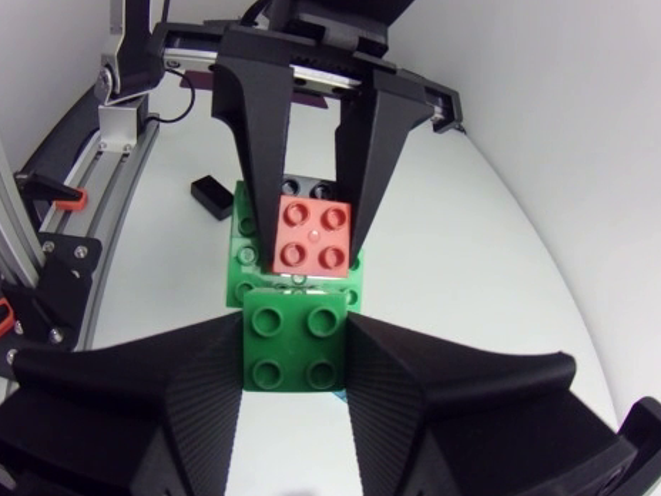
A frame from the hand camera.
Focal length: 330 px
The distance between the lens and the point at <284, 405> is 277 mm.
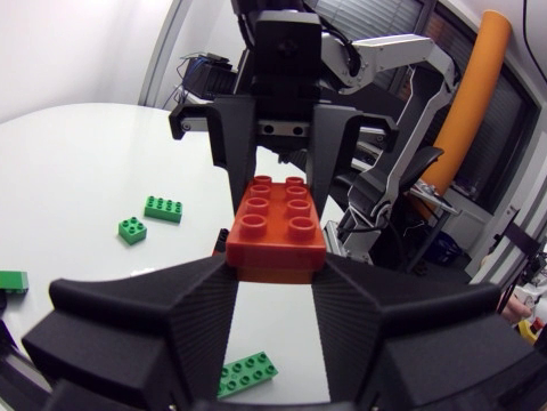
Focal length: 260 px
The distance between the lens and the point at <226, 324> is 85 mm.
